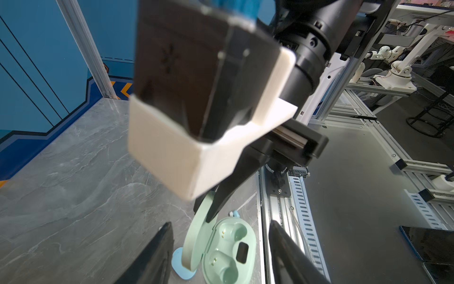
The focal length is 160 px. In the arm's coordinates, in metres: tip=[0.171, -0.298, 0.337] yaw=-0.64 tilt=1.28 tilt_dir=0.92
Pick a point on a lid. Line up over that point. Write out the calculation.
Lid: at (197, 236)
Spot straight below the gripper: (218, 255)
Offset right in the image ≈ -0.017 m
Offset up in the image ≈ 0.006 m
Image right, in the arm's axes = (cos(yaw), sin(yaw)) = (cos(-0.64), sin(-0.64)) = (0.802, -0.597)
Image up, in the arm's axes = (-sin(yaw), cos(yaw)) = (0.597, 0.802)
Move = offset right × image right + offset up × image up = -0.017 × (0.802, -0.597) + 0.006 × (0.597, 0.802) = (-0.010, 0.015) m
Target = tip + move = (0.171, -0.298) + (-0.010, 0.015) = (0.161, -0.283) m
Length of the move = √((-0.010)² + 0.015²) = 0.018 m
Lined up before moving (within 0.02 m)? 0.018 < 0.02, so yes
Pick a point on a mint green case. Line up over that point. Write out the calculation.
Mint green case: at (213, 240)
Spot straight below the gripper: (218, 255)
Offset right in the image ≈ -0.005 m
Offset up in the image ≈ 0.011 m
Image right, in the arm's axes = (cos(yaw), sin(yaw)) = (cos(-0.64), sin(-0.64)) = (0.802, -0.597)
Image up, in the arm's axes = (-sin(yaw), cos(yaw)) = (0.597, 0.802)
Move = offset right × image right + offset up × image up = -0.005 × (0.802, -0.597) + 0.011 × (0.597, 0.802) = (0.003, 0.012) m
Target = tip + move = (0.171, -0.298) + (0.003, 0.012) = (0.174, -0.286) m
Length of the move = √(0.003² + 0.012²) = 0.012 m
Lined up before moving (within 0.02 m)? 0.012 < 0.02, so yes
